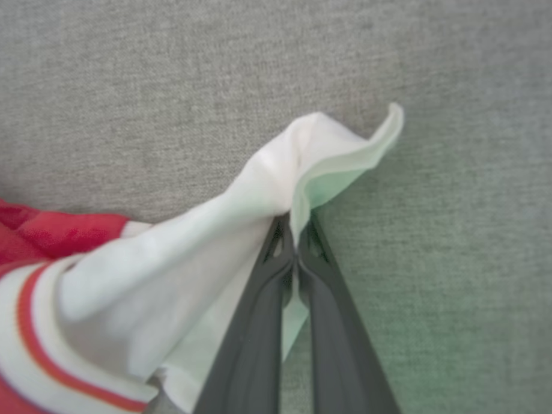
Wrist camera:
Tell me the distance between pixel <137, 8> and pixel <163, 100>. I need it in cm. 3.3 cm
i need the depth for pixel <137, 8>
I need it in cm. 9.8 cm
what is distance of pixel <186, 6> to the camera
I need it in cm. 9.5 cm
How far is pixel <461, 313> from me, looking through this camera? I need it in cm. 8.9 cm
